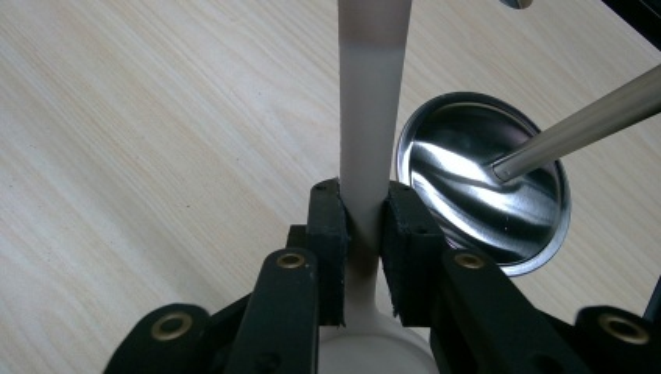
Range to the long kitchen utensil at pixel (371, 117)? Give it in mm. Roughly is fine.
75mm.
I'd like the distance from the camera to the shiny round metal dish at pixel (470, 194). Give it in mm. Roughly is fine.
I'd say 249mm.
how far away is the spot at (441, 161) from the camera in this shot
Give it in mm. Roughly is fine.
Maybe 255mm.
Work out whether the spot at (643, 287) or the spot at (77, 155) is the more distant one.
The spot at (643, 287) is farther.
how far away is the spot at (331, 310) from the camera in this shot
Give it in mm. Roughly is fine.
The depth is 79mm.
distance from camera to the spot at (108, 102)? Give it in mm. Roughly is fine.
It's roughly 219mm from the lens.
